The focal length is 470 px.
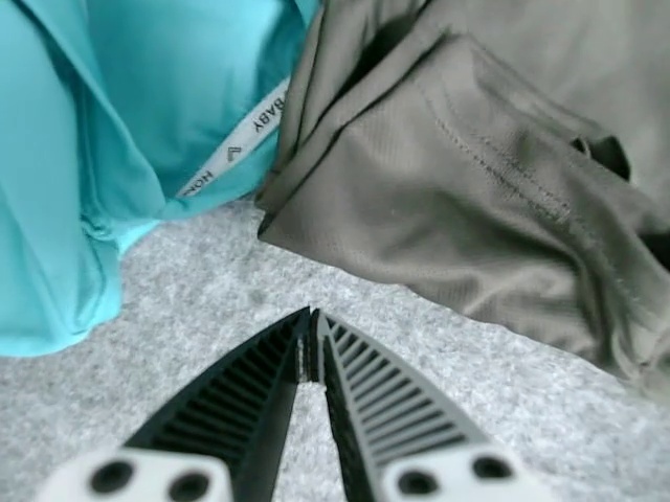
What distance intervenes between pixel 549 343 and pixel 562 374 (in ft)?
0.052

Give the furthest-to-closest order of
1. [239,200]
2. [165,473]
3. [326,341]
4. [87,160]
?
[239,200] → [87,160] → [326,341] → [165,473]

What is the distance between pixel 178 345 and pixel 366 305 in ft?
0.222

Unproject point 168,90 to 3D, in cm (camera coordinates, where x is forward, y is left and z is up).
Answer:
(15.0, 5.3, 5.1)

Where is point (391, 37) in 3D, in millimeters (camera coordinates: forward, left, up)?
(148, -17, 67)

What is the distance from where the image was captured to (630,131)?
16.6cm

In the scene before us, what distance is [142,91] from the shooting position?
15.0 centimetres

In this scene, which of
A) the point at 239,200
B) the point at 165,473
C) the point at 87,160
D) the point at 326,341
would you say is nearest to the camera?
the point at 165,473

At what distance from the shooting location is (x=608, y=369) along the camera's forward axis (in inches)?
6.49

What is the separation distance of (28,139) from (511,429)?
0.178 metres

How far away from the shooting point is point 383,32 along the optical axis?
147 mm

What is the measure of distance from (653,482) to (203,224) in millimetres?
191

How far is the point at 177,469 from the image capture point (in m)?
0.072

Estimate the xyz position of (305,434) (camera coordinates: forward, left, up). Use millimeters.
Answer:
(171, 11, -66)

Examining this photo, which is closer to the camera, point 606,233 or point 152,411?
point 606,233

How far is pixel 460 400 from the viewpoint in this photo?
0.171 m

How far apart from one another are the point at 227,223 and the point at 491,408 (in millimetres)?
115

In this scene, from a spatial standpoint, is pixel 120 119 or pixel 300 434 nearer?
pixel 120 119

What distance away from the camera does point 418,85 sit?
14.2 centimetres

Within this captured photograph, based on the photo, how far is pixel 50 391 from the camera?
0.543ft

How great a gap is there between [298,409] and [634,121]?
0.511ft

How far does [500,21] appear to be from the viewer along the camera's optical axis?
0.161m

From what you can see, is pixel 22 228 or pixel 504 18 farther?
pixel 504 18
